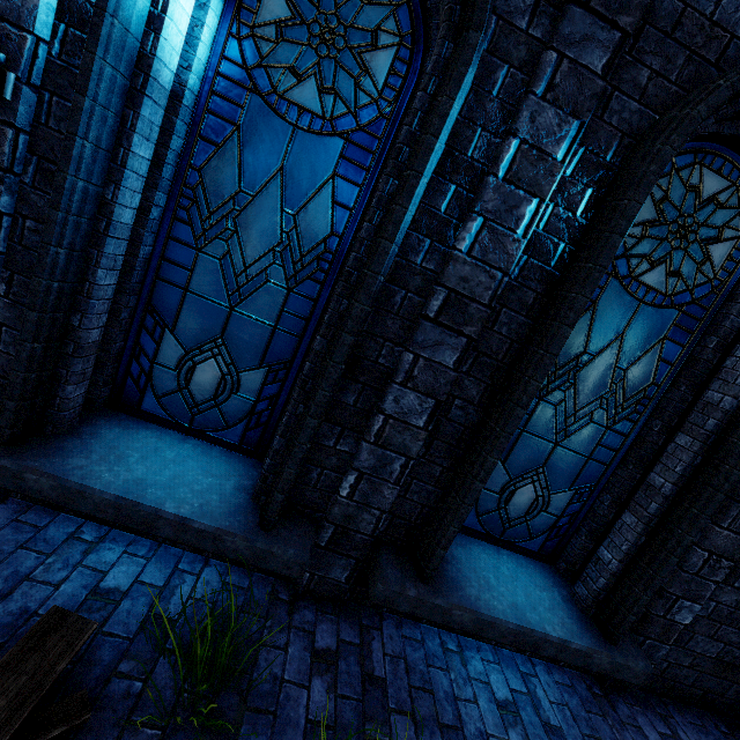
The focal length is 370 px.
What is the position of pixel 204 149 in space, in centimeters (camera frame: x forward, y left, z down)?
(258, 116, -154)

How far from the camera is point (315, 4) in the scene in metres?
2.41

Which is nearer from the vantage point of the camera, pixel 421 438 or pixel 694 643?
pixel 421 438

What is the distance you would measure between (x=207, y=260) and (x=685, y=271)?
12.3ft

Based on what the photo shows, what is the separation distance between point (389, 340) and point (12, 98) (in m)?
2.55

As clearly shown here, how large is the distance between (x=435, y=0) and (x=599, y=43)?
1.04 meters

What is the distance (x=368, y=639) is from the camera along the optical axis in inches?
113

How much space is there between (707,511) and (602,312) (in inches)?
65.7

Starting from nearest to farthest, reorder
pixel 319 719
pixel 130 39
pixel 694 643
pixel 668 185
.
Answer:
pixel 130 39, pixel 319 719, pixel 668 185, pixel 694 643

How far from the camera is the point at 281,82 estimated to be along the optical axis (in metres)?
2.51

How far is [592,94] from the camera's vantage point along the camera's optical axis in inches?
87.0

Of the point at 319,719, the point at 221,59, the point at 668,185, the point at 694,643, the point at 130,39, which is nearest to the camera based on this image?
the point at 130,39

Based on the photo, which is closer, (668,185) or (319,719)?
(319,719)

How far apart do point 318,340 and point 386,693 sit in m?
2.47

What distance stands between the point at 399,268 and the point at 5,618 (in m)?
3.05

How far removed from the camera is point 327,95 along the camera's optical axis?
2539mm

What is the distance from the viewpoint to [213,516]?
253cm

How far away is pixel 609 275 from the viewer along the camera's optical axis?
296 centimetres

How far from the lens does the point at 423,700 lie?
8.57 ft

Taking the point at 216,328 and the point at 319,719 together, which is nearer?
the point at 319,719

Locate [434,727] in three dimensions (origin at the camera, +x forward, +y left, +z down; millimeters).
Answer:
(2467, -428, 2386)

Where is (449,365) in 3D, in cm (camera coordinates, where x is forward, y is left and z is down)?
(259, -55, -3)

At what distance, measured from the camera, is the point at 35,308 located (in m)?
2.14
